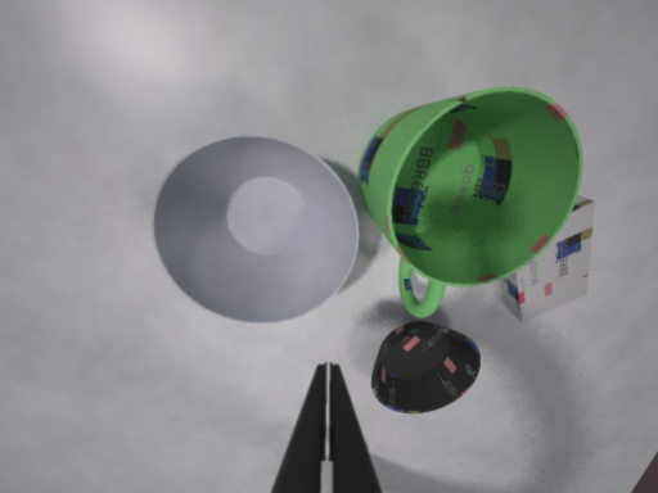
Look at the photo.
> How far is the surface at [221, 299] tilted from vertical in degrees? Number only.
23
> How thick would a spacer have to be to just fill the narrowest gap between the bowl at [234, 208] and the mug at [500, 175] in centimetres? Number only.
1.1
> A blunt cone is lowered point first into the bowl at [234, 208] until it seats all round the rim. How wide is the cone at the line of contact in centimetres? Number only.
11.5
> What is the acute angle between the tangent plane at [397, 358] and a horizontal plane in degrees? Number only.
0
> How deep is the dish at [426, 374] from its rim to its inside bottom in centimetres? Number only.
2.6
